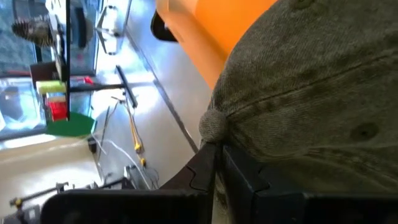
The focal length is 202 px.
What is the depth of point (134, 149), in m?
2.941
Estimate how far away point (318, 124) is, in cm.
10.0
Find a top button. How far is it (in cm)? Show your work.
Pixel: (213, 124)
Endpoints: (212, 109), (212, 142)
Size in pixels = 142 - 109 = 33 px
Actual size ≈ 1.7 cm
Depth = focal length × actual size / size in pixels = 202 × 1.7 / 33 = 10.4 cm
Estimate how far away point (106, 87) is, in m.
2.686
